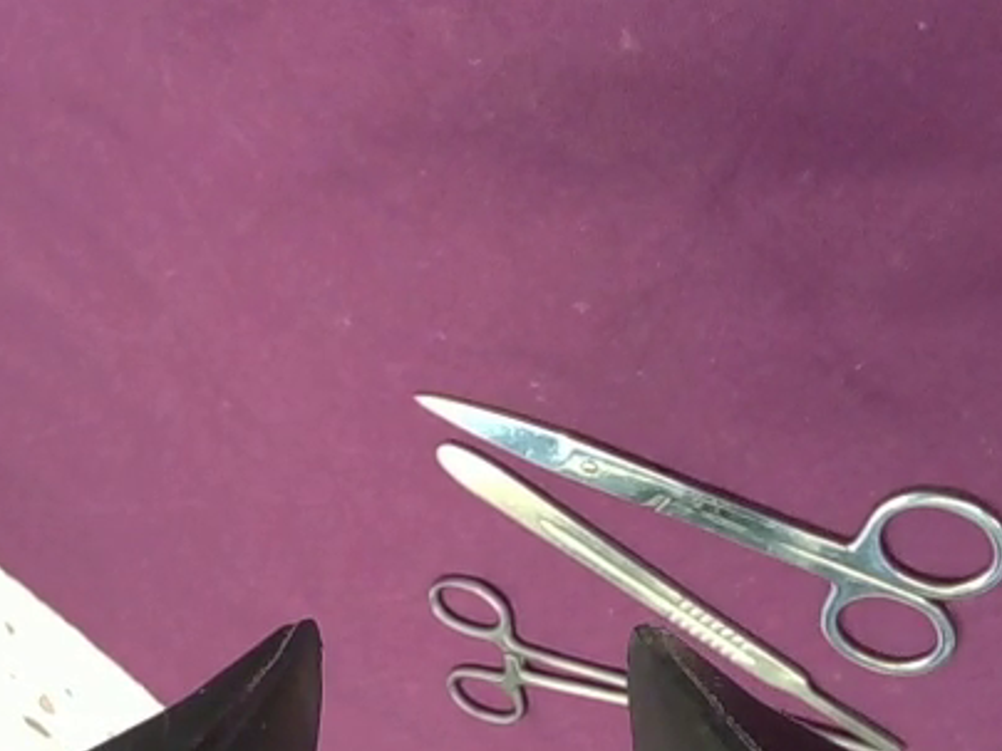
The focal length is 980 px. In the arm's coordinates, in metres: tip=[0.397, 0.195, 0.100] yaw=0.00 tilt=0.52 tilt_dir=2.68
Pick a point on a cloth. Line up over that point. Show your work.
Cloth: at (412, 162)
Spot straight below the gripper: (657, 391)
Offset right in the image ≈ -0.056 m
Offset up in the image ≈ 0.041 m
Image right, in the arm's axes = (cos(yaw), sin(yaw)) = (cos(0.00), sin(0.00)) = (1.000, 0.000)
Image up, in the arm's axes = (-sin(yaw), cos(yaw)) = (0.000, 1.000)
Move = offset right × image right + offset up × image up = -0.056 × (1.000, 0.000) + 0.041 × (0.000, 1.000) = (-0.056, 0.041) m
New position = tip + move = (0.397, 0.195) + (-0.056, 0.041) = (0.341, 0.236) m
Length of the move = √((-0.056)² + 0.041²) = 0.069 m
Lined up already (within 0.02 m)? 0.069 ≥ 0.02, so no
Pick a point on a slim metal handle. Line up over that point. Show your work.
Slim metal handle: at (658, 596)
Spot straight below the gripper: (657, 391)
Offset right in the image ≈ 0.006 m
Offset up in the image ≈ -0.058 m
Image right, in the arm's axes = (cos(yaw), sin(yaw)) = (cos(0.00), sin(0.00)) = (1.000, 0.000)
Image up, in the arm's axes = (-sin(yaw), cos(yaw)) = (0.000, 1.000)
Move = offset right × image right + offset up × image up = 0.006 × (1.000, 0.000) + (-0.058) × (0.000, 1.000) = (0.006, -0.058) m
New position = tip + move = (0.397, 0.195) + (0.006, -0.058) = (0.403, 0.137) m
Length of the move = √(0.006² + (-0.058)²) = 0.058 m
Lined up already (within 0.02 m)? 0.058 ≥ 0.02, so no
